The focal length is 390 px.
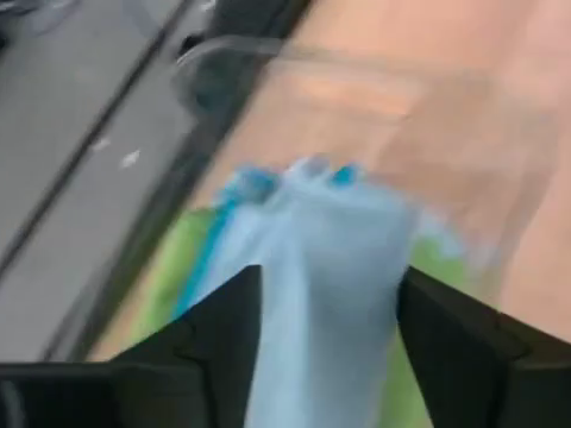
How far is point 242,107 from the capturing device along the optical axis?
29.6cm

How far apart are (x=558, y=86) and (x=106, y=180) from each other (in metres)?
1.493

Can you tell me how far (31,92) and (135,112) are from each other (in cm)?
60.4

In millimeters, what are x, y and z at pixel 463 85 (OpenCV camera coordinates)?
(118, -86, 252)

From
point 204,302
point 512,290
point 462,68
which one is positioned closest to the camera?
point 204,302

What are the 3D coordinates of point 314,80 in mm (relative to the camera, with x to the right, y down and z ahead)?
(22, -100, 287)

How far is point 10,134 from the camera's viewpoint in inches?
66.71

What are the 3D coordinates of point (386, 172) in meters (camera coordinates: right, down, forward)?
(0.065, -0.027, 0.249)

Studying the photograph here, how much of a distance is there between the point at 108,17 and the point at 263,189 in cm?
192.9

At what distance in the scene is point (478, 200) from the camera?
0.227 meters

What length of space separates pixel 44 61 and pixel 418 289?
2164 mm

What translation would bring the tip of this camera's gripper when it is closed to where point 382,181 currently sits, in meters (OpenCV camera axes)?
(0.050, -0.041, 0.138)

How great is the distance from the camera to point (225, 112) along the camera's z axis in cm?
28.4

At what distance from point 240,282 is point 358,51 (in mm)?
244

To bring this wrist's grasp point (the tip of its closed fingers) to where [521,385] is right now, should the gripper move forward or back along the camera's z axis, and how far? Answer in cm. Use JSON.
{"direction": "back", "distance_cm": 5.5}

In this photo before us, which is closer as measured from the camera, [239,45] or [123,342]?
[123,342]

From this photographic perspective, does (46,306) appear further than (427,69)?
Yes

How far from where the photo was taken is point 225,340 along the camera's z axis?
0.068 metres

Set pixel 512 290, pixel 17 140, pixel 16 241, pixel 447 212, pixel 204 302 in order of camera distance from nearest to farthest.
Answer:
pixel 204 302, pixel 512 290, pixel 447 212, pixel 16 241, pixel 17 140

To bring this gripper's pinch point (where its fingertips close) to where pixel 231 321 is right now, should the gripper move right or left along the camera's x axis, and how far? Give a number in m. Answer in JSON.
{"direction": "left", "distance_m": 0.023}

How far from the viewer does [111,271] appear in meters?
0.283

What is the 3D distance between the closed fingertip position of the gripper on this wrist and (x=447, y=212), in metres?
0.149

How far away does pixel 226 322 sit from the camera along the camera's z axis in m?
0.071

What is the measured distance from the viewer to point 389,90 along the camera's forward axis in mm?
266

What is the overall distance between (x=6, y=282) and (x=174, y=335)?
1.739 m

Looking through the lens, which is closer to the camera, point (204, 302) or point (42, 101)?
point (204, 302)

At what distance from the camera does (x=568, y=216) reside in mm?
210
